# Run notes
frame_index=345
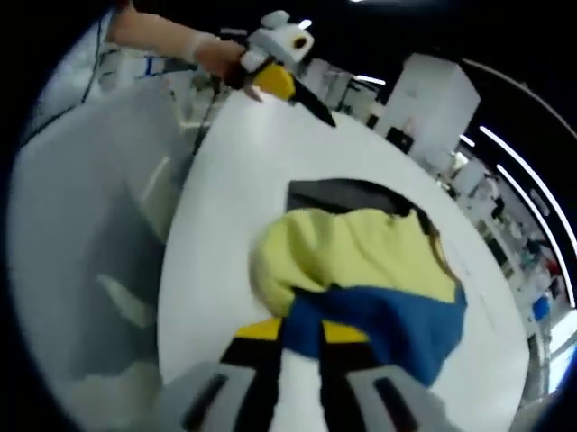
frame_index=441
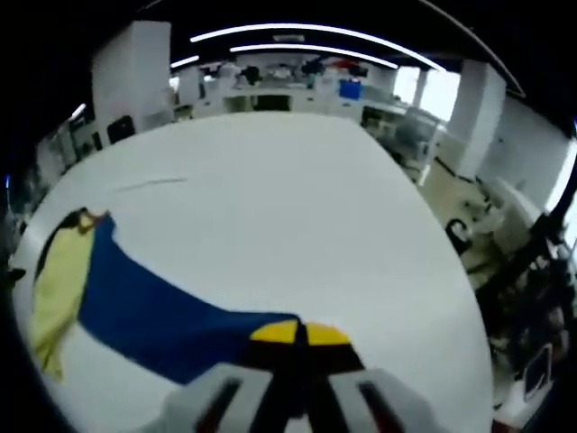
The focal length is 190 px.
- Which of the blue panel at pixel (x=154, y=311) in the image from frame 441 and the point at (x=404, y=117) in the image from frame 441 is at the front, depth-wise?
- the blue panel at pixel (x=154, y=311) in the image from frame 441
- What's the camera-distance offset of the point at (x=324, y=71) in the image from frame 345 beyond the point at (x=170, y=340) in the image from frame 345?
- 398.2 cm
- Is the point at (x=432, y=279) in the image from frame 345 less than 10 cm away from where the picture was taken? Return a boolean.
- false
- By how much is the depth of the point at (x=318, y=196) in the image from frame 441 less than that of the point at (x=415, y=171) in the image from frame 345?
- 51.5 cm
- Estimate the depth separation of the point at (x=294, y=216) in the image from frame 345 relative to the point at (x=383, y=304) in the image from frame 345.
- 4.5 cm
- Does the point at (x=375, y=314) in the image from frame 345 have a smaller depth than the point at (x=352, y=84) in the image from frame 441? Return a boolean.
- true
